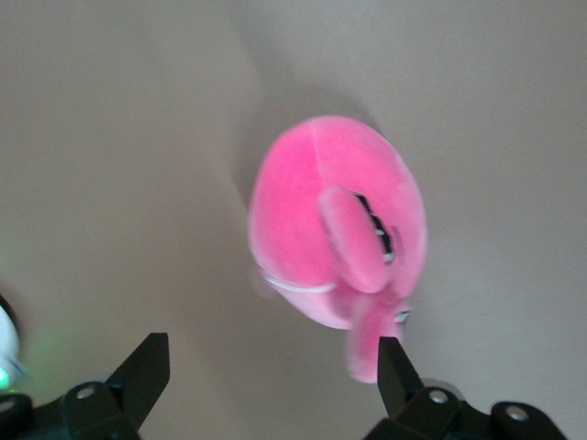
Depth aside, aligning with the pink toy at pixel <337, 225> needs a move of 1.2 inches to the right and 2.4 inches up.
The forward offset of the pink toy at pixel <337, 225> from the gripper's fingertips along the gripper's pointing direction is 1.0 inches.
